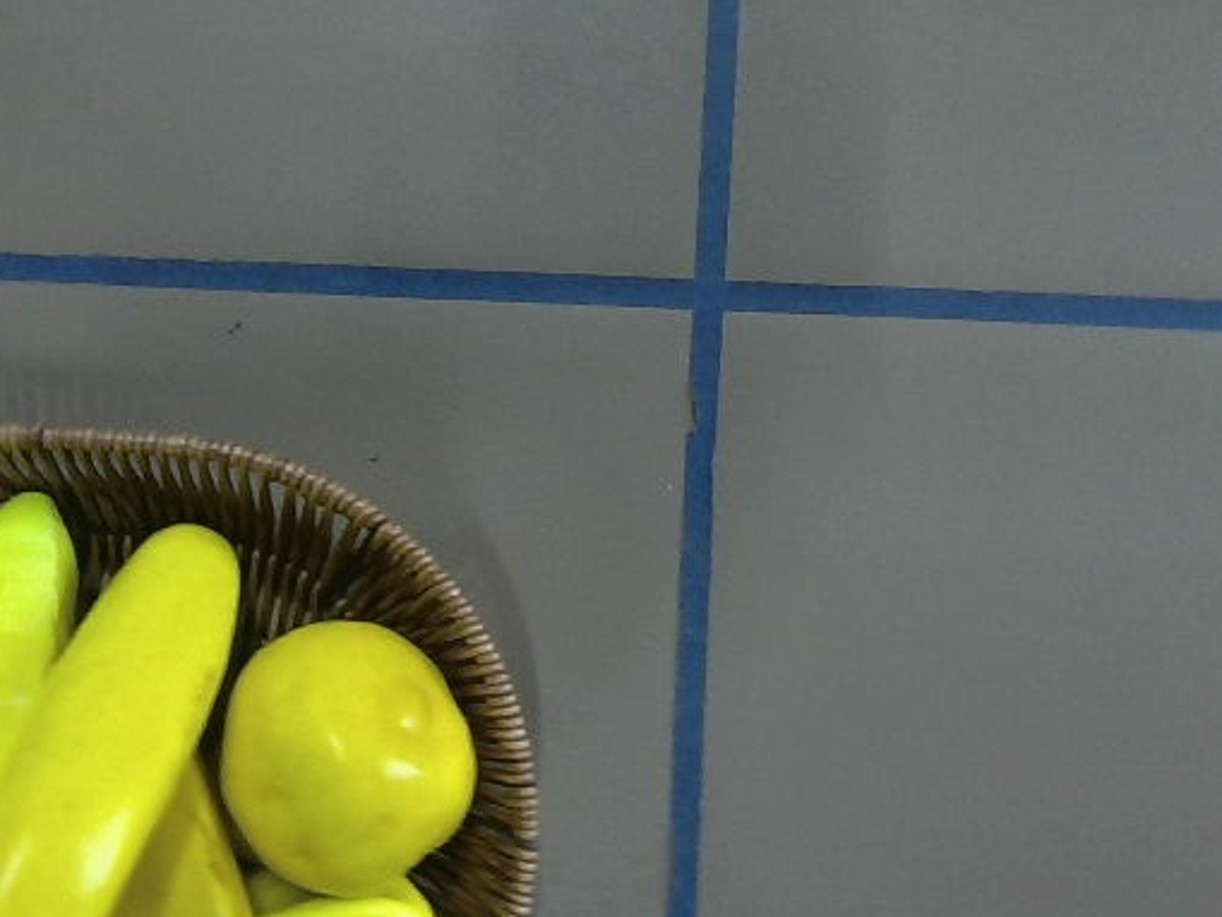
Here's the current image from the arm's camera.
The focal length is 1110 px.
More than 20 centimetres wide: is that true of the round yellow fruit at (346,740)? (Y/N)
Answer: N
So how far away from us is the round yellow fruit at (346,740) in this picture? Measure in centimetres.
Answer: 30.0 centimetres
